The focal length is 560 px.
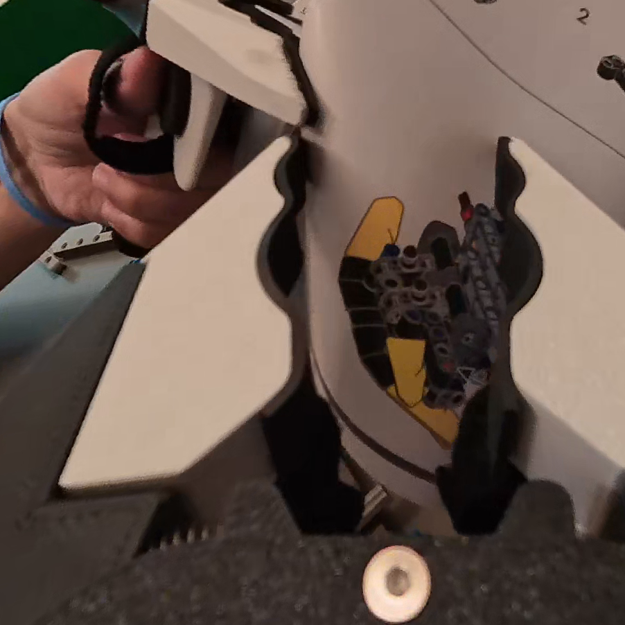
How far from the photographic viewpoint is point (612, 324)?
76mm

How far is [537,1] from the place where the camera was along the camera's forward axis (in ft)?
0.375

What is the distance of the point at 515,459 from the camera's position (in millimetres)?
78

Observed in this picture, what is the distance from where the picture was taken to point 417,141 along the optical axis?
125 mm

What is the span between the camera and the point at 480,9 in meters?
0.114

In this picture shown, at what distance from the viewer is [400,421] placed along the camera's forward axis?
150mm
